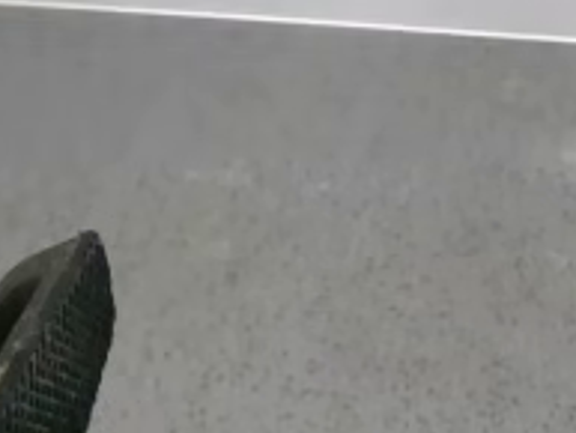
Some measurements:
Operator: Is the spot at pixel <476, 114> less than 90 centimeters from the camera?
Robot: Yep
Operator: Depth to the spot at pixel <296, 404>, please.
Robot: ~47.4 centimeters
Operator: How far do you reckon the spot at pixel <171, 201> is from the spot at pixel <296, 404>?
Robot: ~18.5 centimeters
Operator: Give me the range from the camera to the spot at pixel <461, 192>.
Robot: ~58.6 centimeters
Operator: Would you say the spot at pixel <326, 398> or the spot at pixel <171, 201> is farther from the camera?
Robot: The spot at pixel <171, 201>
